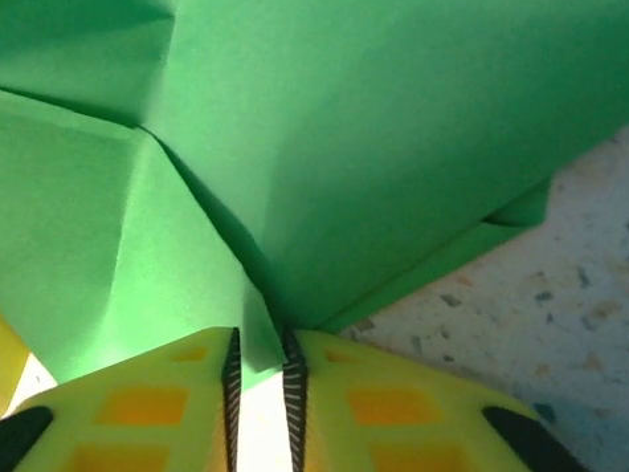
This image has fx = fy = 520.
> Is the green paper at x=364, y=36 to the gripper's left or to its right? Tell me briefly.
Right, no doubt.
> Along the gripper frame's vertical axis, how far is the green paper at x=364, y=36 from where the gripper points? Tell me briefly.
Estimate: 5.7 centimeters up.
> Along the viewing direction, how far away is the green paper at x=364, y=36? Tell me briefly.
Estimated at 6.6 centimeters.
